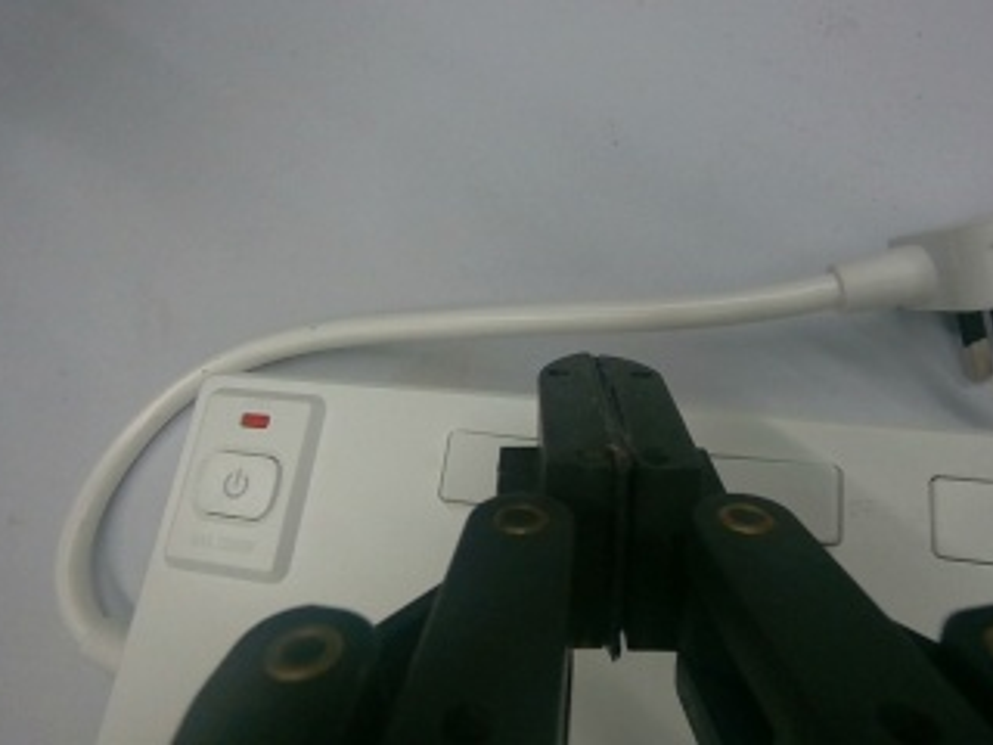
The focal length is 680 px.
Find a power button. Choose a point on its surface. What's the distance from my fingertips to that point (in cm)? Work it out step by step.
Where the fingertips would meet: at (589, 411), depth ~ 11.2 cm
Power button: at (237, 479), depth ~ 14.2 cm
Forward = object depth - fingertip depth = 14.2 - 11.2 = 3.0 cm
Right of the fingertips ~ -7.2 cm
Down from the fingertips ~ 1.6 cm
Total distance = sqrt(forward**2 + right**2 + down**2) = sqrt(3.0**2 + (-7.2)**2 + 1.6**2) = 8.0 cm
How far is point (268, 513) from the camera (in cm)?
13.9
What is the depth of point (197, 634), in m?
0.135
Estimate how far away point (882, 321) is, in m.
0.150
